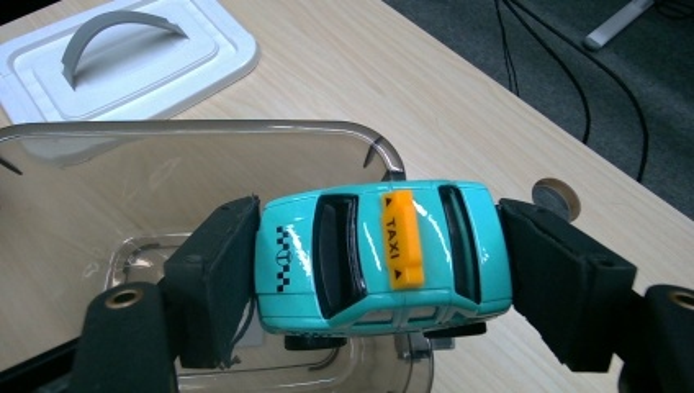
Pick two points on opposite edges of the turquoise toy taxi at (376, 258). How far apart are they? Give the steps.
Actual size ≈ 5.5 cm
Edges: (254, 265), (506, 251)
Size in pixels = √((506 - 254)² + (265 - 251)²) = 252 px
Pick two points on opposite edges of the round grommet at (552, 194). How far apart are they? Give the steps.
Actual size ≈ 4.8 cm
Edges: (535, 185), (580, 209)
Size in pixels = √((580 - 535)² + (209 - 185)²) = 51 px
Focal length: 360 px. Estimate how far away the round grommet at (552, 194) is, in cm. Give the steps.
Distance from the camera = focal length × actual size / size in pixels = 360 × 4.8 / 51 = 33.9 cm
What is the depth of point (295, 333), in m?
0.076
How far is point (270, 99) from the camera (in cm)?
37.4
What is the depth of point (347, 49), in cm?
41.4
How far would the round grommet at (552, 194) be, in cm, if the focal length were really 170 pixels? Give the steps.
Distance from the camera = focal length × actual size / size in pixels = 170 × 4.8 / 51 = 16.0 cm
